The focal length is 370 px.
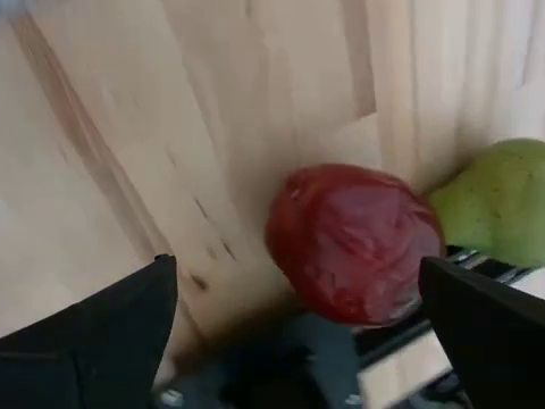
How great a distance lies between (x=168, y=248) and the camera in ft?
0.63

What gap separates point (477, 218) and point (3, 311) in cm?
26.1

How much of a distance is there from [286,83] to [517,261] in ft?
0.59

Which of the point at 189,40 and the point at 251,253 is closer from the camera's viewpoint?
the point at 189,40

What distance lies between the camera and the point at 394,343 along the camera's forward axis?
28.3cm

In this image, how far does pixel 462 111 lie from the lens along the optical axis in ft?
0.77

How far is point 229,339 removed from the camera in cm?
23.7

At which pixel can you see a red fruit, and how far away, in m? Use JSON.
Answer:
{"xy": [355, 245], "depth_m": 0.158}

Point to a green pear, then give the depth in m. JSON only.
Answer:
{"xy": [518, 205], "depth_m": 0.209}

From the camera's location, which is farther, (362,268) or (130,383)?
(362,268)

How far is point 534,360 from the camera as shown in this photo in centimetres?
6.7

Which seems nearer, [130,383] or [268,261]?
[130,383]

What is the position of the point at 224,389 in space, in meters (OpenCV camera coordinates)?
(-0.030, 0.114, 0.225)

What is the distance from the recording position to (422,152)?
235 millimetres

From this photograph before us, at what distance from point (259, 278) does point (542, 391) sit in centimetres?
17.0

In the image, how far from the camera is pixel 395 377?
1.135 feet

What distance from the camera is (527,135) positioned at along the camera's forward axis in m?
0.27

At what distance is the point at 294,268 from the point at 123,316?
10.4 cm

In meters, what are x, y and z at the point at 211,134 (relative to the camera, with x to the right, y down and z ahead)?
(-0.029, -0.033, 0.176)
